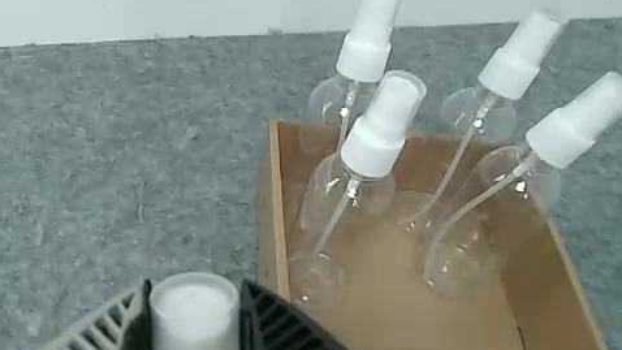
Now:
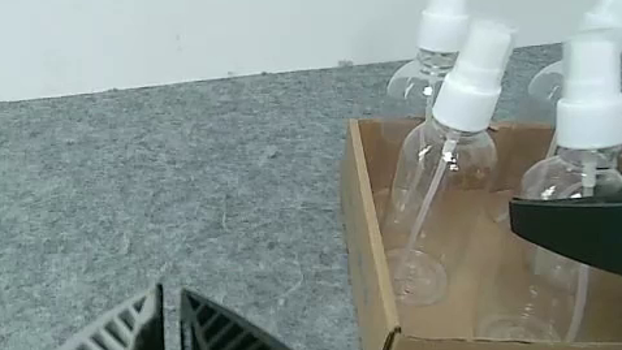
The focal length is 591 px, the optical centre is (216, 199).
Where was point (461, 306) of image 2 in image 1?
[353, 308]
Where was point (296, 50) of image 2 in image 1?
[226, 13]
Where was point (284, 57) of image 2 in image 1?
[213, 20]
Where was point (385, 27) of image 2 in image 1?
out of view
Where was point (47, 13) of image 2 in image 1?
out of view
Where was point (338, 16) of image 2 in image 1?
out of view
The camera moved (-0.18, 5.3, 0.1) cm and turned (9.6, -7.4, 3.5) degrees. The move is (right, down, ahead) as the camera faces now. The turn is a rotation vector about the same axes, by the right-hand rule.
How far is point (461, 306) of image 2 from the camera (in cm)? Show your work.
Match in image 1: (353, 308)
Lens distortion: small
Without the rotation = (353, 308) rotated by (-9.6, 7.4, -3.5) degrees = (455, 410)
Parallax in y = 410 - 306 = 104 px
Pixels from centre = 410 - 199 = 211 px
Depth = (focal length * move down - pixels from centre * move ahead) / parallax = (591 * 5.3 - 211 * 0.1) / 104 = (3132.3 - 21.1) / 104 = 3111.2 / 104 = 29.9 cm
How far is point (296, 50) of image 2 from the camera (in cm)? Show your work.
Match in image 1: (226, 13)
Lens distortion: small
Without the rotation = (226, 13) rotated by (-9.6, 7.4, -3.5) degrees = (293, 114)
Parallax in y = 114 - 50 = 64 px
Pixels from centre = 114 - 199 = -85 px
Depth = (focal length * move down - pixels from centre * move ahead) / parallax = (591 * 5.3 - (-85) * 0.1) / 64 = (3132.3 - (-8.5)) / 64 = 3140.8 / 64 = 49.1 cm
